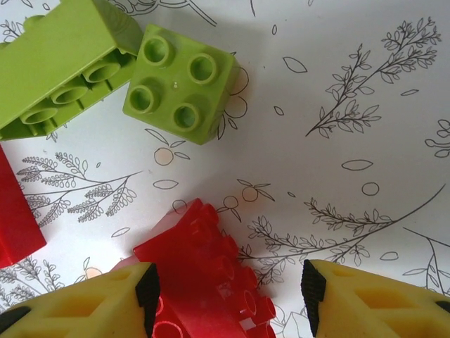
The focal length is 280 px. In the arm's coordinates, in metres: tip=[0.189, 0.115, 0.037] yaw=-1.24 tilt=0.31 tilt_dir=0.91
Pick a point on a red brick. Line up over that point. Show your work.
Red brick: pixel (204, 260)
Going straight down, the gripper lands at: (230, 273)
Gap right in the picture ≈ -0.008 m
Gap up in the picture ≈ 0.006 m
Picture right, in the arm's axes = (cos(yaw), sin(yaw)) = (cos(-1.24), sin(-1.24)) = (0.325, -0.946)
Picture up, in the arm's axes = (-sin(yaw), cos(yaw)) = (0.946, 0.325)
Move = gap right × picture right + gap up × picture up = -0.008 × (0.325, -0.946) + 0.006 × (0.946, 0.325) = (0.003, 0.010) m
Target = tip + move = (0.189, 0.115) + (0.003, 0.010) = (0.192, 0.125) m
Length of the move = √(0.003² + 0.010²) = 0.010 m
Already lined up (within 0.02 m)? 0.010 < 0.02, so yes
